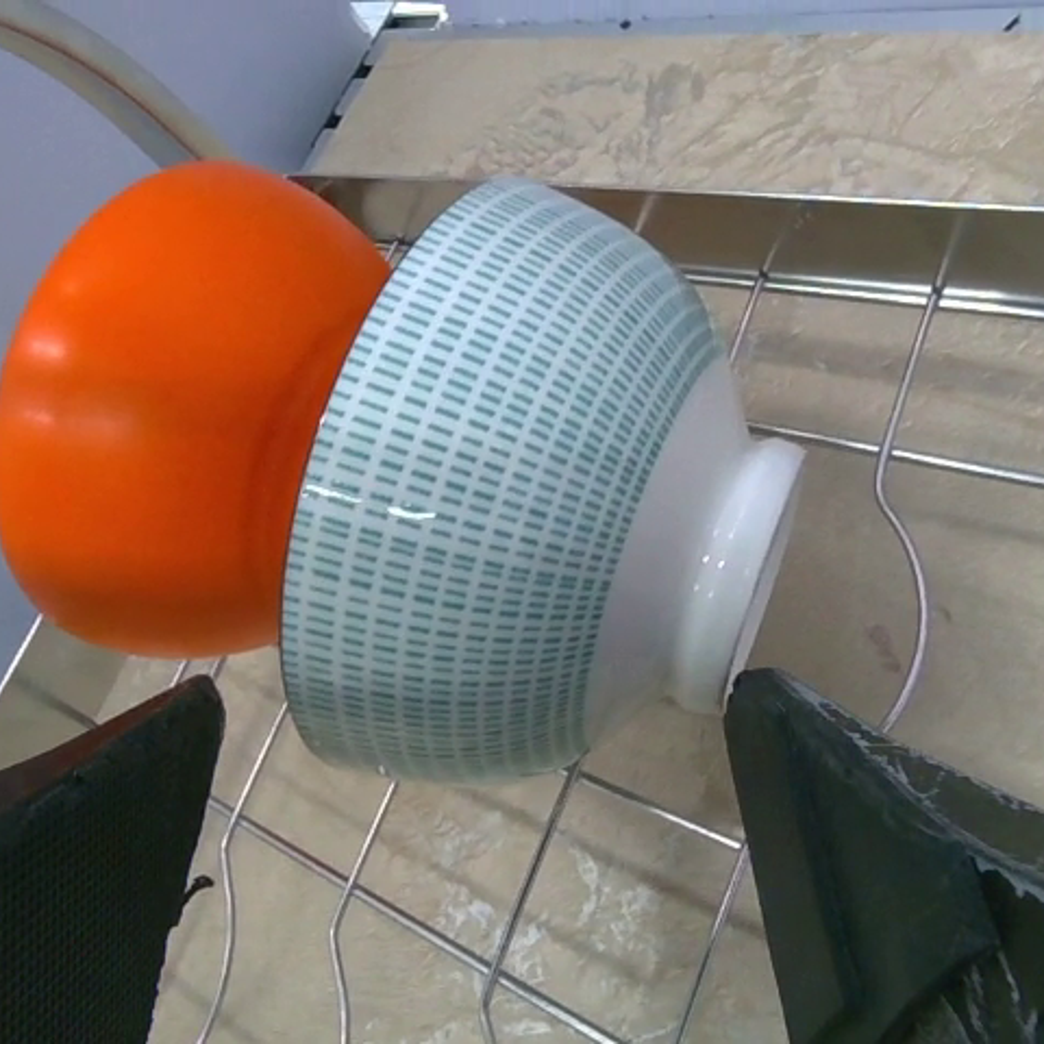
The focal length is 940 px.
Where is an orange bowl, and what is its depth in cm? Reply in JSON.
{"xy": [207, 292], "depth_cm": 16.7}
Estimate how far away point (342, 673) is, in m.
0.133
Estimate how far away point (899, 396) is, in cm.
24.0
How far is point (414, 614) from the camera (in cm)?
12.6
